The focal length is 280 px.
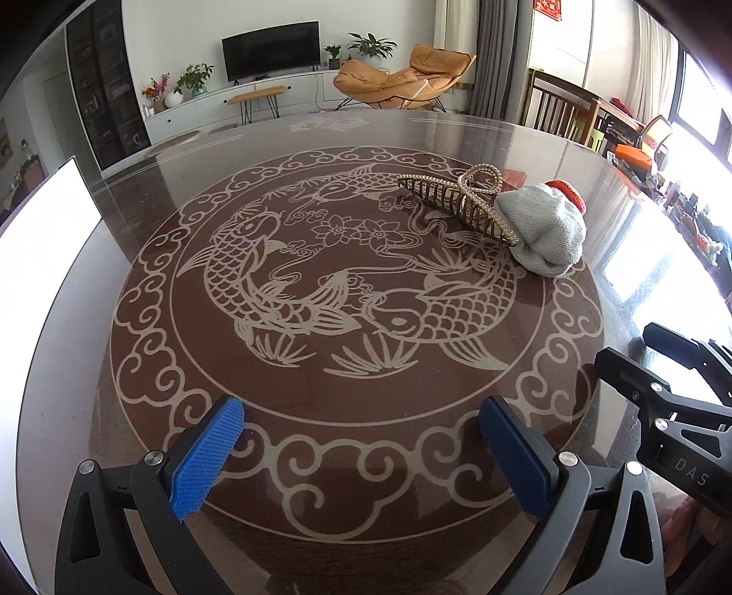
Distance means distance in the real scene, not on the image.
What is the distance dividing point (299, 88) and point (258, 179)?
8.399ft

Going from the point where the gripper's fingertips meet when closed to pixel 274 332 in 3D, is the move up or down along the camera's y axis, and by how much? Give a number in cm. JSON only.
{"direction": "up", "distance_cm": 2.7}

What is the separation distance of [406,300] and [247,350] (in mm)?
87

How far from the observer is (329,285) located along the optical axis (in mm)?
156

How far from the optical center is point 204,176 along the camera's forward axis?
10.11 inches

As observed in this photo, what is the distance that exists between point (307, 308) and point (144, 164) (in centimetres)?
48.3

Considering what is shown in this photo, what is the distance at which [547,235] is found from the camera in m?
0.143

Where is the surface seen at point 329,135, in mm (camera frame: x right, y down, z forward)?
(-37, -231, 304)

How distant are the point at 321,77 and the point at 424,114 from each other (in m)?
2.341

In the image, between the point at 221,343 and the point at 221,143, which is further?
the point at 221,143

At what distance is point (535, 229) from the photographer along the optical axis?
145mm

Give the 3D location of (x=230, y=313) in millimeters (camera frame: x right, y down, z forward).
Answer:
(-71, -2, 146)

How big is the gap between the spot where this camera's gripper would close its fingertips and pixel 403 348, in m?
0.030

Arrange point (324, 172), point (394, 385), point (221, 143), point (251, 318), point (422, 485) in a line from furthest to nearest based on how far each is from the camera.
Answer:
point (221, 143)
point (324, 172)
point (251, 318)
point (394, 385)
point (422, 485)

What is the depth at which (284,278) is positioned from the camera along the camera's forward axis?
16.0 centimetres

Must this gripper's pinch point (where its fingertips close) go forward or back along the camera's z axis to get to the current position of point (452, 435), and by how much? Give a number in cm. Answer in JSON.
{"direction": "back", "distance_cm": 2.2}

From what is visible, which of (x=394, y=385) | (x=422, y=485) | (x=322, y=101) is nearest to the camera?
(x=422, y=485)

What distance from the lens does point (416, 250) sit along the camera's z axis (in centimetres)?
17.3

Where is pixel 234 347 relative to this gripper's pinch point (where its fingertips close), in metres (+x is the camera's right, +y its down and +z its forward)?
(-0.063, -0.020, 0.003)

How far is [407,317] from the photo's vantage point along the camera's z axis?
0.143m

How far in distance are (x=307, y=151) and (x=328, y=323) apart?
9.16 inches

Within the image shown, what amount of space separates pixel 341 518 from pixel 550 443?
0.329 ft

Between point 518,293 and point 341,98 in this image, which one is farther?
point 341,98

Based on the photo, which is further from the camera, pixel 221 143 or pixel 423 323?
pixel 221 143

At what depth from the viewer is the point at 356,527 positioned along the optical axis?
3.44 inches

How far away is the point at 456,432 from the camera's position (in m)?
0.109

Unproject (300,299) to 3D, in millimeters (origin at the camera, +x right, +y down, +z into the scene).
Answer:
(-31, -10, 151)
